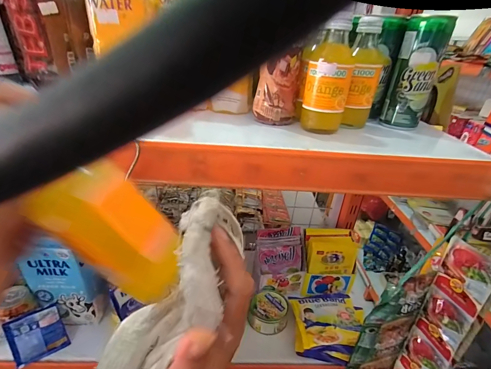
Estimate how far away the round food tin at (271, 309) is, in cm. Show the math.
Endpoints: (268, 288), (268, 335)
True span ≈ 9.5 cm
Span in the image = 335 - 288 = 47 px
Focal length ≈ 280 px
Distance = focal length * true span / span in the image = 280 * 9.5 / 47 = 56.6 cm
